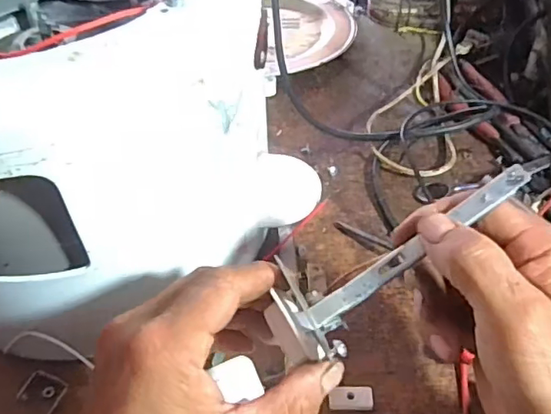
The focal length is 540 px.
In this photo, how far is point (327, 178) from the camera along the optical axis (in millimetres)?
457

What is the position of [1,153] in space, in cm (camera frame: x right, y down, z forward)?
(-11.3, -2.2, 22.3)

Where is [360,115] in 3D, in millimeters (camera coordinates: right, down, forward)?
(78, -85, 504)

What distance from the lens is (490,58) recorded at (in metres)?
0.55

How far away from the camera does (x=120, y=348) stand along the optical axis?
230 mm

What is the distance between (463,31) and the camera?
22.25 inches

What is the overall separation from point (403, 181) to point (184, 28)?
0.26 meters

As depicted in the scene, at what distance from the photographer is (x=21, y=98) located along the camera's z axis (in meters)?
0.21

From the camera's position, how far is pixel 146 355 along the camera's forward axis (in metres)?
0.21

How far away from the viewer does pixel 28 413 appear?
12.70 inches

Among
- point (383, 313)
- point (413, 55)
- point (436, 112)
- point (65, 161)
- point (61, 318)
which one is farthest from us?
point (413, 55)

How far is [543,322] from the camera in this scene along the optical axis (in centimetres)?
21.7

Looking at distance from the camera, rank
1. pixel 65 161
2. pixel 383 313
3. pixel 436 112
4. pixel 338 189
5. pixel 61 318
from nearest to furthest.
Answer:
pixel 65 161 → pixel 61 318 → pixel 383 313 → pixel 338 189 → pixel 436 112

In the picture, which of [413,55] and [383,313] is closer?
[383,313]

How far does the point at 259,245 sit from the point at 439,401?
159 millimetres

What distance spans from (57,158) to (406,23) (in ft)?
1.58

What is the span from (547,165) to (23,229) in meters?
0.38

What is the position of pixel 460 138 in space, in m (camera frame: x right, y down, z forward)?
(0.163, -0.060, 0.478)

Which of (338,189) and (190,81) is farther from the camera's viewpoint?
(338,189)

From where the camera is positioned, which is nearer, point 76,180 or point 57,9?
point 76,180

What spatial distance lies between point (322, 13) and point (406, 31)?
3.95 inches

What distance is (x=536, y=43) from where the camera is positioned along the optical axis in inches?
20.30

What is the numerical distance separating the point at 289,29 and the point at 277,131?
0.18 meters
